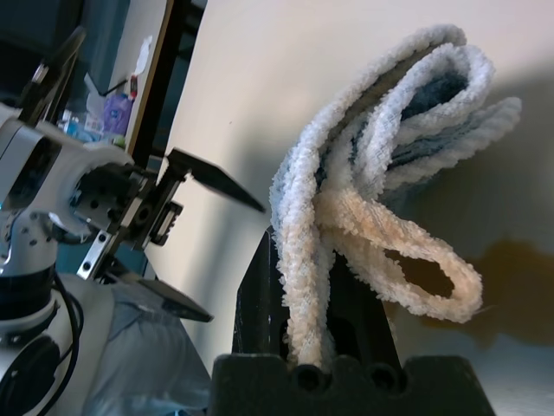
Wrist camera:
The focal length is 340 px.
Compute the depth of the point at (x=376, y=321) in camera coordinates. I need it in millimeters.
77
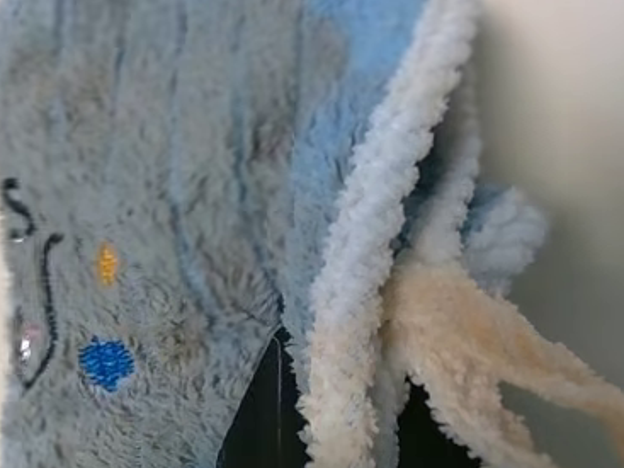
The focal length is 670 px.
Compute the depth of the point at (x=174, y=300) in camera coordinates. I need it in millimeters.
123
